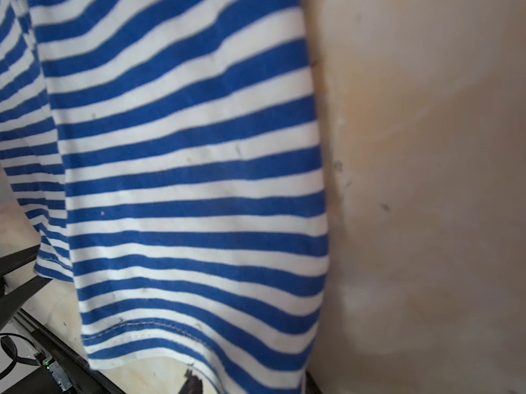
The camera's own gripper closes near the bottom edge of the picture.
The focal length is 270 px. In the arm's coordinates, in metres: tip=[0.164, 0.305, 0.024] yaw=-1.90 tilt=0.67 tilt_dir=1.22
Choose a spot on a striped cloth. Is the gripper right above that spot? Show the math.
Striped cloth: at (148, 106)
Going straight down, the gripper lands at: (244, 388)
Error right in the image ≈ -0.030 m
Error up in the image ≈ 0.083 m
Image right, in the arm's axes = (cos(yaw), sin(yaw)) = (cos(-1.90), sin(-1.90)) = (-0.323, -0.946)
Image up, in the arm's axes = (-sin(yaw), cos(yaw)) = (0.946, -0.323)
Move = error right * image right + error up * image up = -0.030 * (-0.323, -0.946) + 0.083 * (0.946, -0.323) = (0.088, 0.002) m
New position = tip + move = (0.164, 0.305) + (0.088, 0.002) = (0.252, 0.307) m
Length of the move = sqrt(0.088^2 + 0.002^2) = 0.088 m
Lined up (within 0.02 m)? 0.088 >= 0.02, so no
